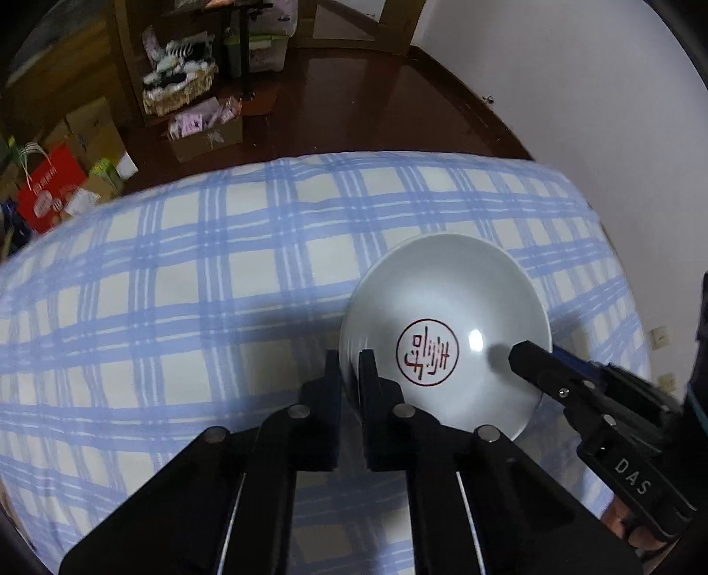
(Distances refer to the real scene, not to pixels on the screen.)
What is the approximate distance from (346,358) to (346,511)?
92 mm

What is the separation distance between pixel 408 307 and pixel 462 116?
1430mm

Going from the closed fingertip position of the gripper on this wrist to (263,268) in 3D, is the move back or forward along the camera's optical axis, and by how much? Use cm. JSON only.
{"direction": "forward", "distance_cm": 2.8}

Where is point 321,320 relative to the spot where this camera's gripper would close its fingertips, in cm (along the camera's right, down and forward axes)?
(-1.6, -1.6, 2.5)

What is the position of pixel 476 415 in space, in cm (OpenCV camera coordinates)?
(7.2, 7.3, 13.3)

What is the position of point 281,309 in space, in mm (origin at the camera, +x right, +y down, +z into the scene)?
(-40, 12, 152)

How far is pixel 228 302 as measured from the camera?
146mm

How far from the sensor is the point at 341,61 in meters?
1.132

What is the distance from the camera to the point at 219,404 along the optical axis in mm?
124

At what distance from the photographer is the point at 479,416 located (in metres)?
0.131

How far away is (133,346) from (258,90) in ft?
3.771

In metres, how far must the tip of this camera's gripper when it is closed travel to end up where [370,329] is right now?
0.021

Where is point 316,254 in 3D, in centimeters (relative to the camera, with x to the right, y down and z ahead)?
(-2.1, -2.1, 16.7)

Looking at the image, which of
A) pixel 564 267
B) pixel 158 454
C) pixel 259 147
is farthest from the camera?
pixel 259 147

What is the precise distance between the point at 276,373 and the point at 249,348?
2.0cm

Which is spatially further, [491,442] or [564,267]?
[564,267]

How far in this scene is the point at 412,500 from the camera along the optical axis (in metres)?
0.049

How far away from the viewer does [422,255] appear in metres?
0.139

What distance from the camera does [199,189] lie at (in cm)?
16.8

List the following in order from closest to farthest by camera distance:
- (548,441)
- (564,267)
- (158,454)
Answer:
1. (158,454)
2. (548,441)
3. (564,267)

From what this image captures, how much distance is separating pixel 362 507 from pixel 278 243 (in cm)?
16.5

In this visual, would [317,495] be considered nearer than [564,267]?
Yes

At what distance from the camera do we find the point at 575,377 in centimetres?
9.0

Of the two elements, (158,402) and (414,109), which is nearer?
(158,402)

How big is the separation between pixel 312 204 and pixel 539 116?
1.265 meters

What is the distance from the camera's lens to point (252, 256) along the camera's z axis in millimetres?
159

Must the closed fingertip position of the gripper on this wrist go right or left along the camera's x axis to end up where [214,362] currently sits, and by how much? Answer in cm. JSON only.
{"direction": "left", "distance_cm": 7.4}
